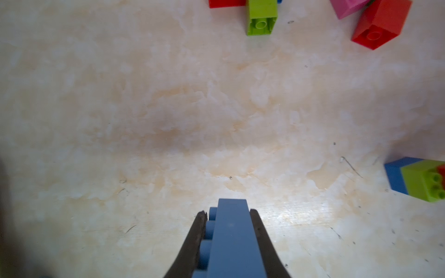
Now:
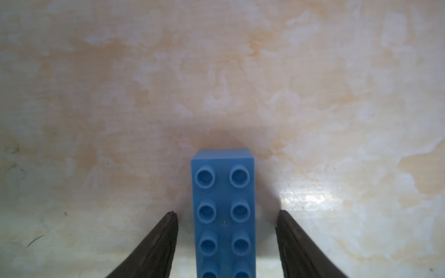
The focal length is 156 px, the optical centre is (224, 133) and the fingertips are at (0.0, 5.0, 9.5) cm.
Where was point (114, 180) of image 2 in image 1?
[172, 192]
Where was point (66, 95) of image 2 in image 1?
[151, 153]
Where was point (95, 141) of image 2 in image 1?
[164, 174]
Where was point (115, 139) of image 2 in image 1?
[173, 172]
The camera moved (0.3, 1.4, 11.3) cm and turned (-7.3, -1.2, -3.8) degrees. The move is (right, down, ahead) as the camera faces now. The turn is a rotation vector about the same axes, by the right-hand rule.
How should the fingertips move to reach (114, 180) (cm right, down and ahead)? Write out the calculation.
Same point in image 1: (172, 192)
Lens distortion: small
Without the rotation = (172, 192) rotated by (7.3, 1.2, 3.8) degrees = (174, 167)
Shift in x = 174 - 114 = 60 px
Pixels from centre = 174 - 224 = -50 px
Depth = (focal length · move right - pixels from centre · move ahead) / shift = (156 · 0.3 - (-50) · 11.3) / 60 = (46.8 - (-565)) / 60 = 611.8 / 60 = 10.2 cm
Right of the camera ≈ -7.2 cm
Down from the camera ≈ 2.9 cm
Offset = (right, down, depth) - fingertips = (-7.2, 2.9, 10.2) - (0.0, 5.0, 9.5) = (-7.2, -2.1, 0.7) cm
Between the fingers? no
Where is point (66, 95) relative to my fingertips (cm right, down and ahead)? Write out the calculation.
Same point in image 1: (151, 153)
Lens distortion: small
Without the rotation = (151, 153) rotated by (7.3, 1.2, 3.8) degrees = (155, 128)
Shift in x = 155 - 66 = 89 px
Pixels from centre = 155 - 224 = -69 px
Depth = (focal length · move right - pixels from centre · move ahead) / shift = (156 · 0.3 - (-69) · 11.3) / 89 = (46.8 - (-779.7)) / 89 = 826.5 / 89 = 9.3 cm
Right of the camera ≈ -9.4 cm
Down from the camera ≈ -2.1 cm
Offset = (right, down, depth) - fingertips = (-9.4, -2.1, 9.3) - (0.0, 5.0, 9.5) = (-9.4, -7.1, -0.2) cm
Between the fingers? no
